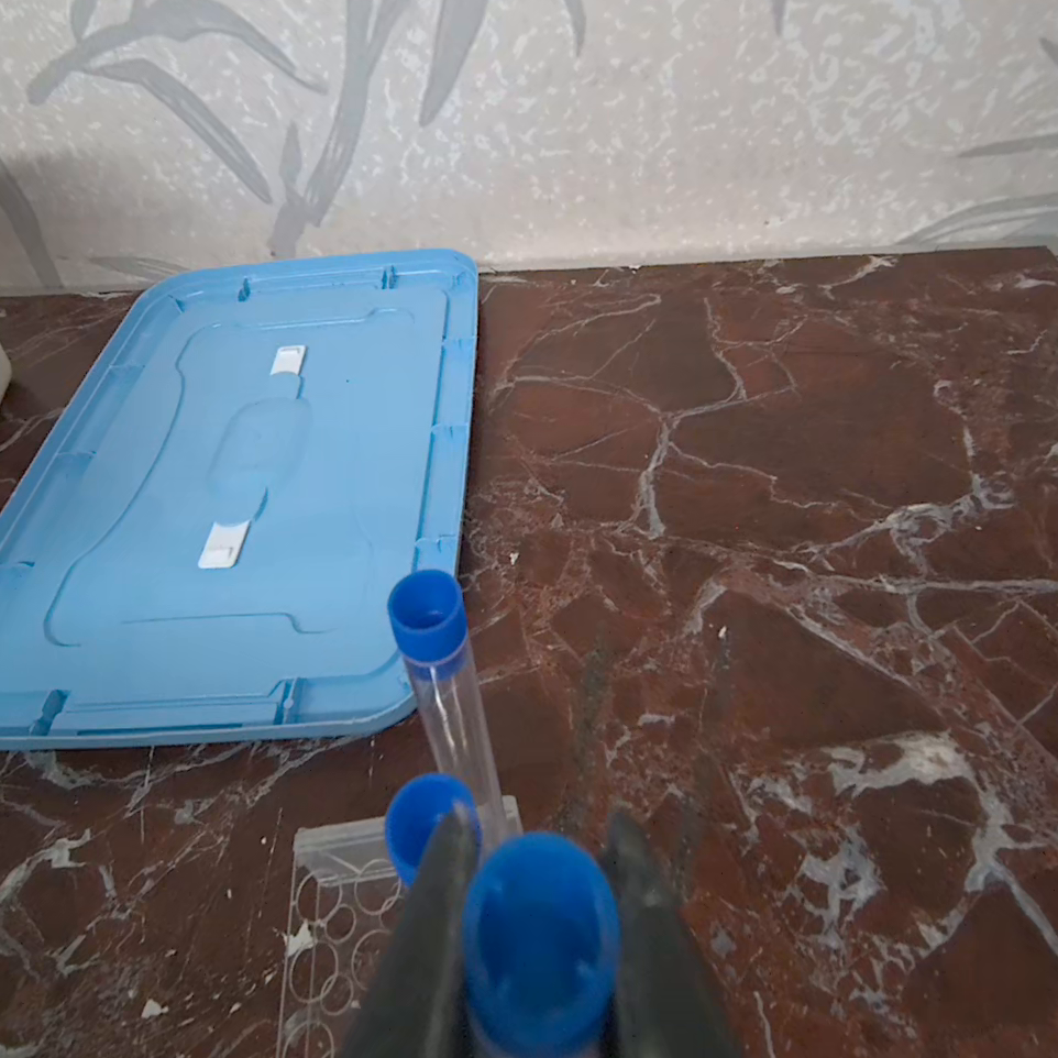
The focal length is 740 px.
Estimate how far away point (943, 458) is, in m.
0.38
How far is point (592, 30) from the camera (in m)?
0.48
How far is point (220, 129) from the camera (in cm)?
53.4
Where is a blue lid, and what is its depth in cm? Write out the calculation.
Pixel: (543, 918)
Edges: (463, 947), (618, 947)
Span in pixels = 618 − 463 = 155 px
Real span ≈ 1.5 cm
Distance from the camera = focal length × real span ÷ span in pixels = 740 × 1.5 ÷ 155 = 7.2 cm
